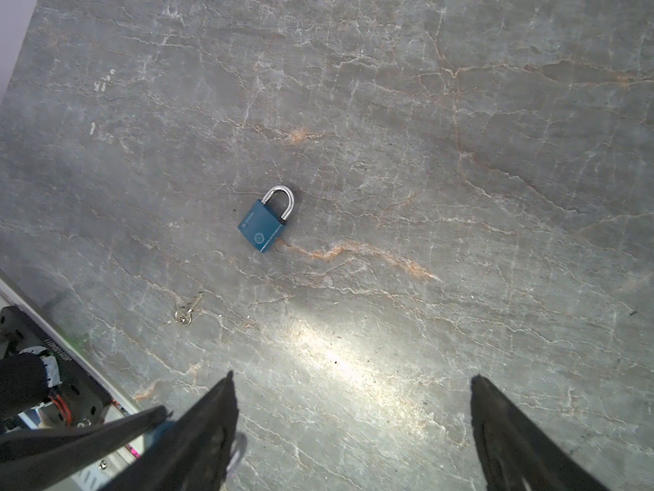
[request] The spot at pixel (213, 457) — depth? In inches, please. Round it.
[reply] Approximately 4 in.
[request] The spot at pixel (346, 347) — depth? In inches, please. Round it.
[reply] Approximately 10 in.
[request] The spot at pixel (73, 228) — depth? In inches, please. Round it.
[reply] Approximately 15 in.
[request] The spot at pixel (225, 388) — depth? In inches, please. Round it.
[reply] Approximately 4 in.
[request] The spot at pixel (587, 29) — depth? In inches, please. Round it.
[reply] Approximately 8 in.
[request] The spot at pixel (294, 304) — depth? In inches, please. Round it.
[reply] Approximately 11 in.
